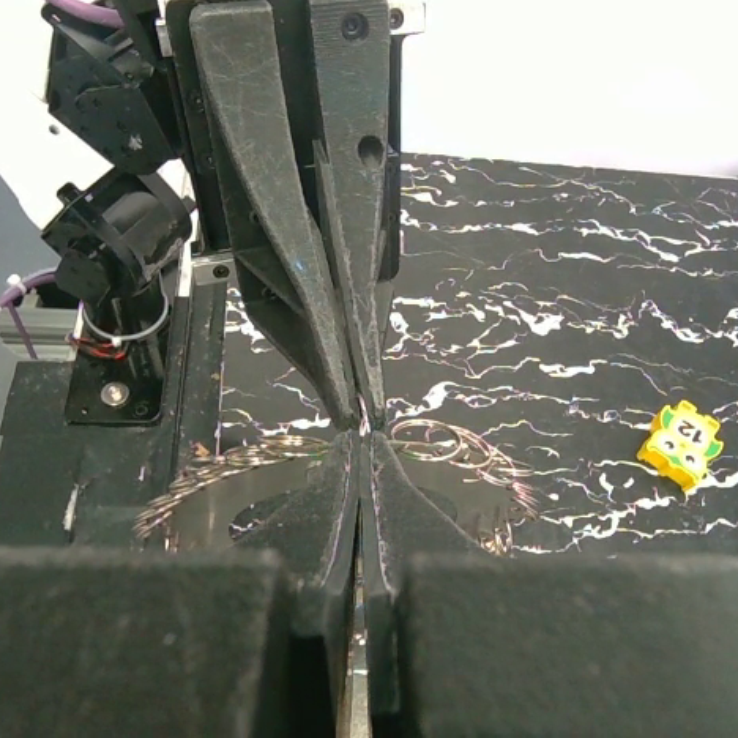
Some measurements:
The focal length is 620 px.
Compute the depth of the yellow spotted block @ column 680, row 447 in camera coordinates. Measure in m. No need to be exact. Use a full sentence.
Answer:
The camera is separated from the yellow spotted block @ column 680, row 447 by 0.50 m.
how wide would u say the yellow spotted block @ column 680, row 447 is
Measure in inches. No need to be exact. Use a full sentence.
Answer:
To grasp the yellow spotted block @ column 680, row 447, the gripper must open about 2 in.
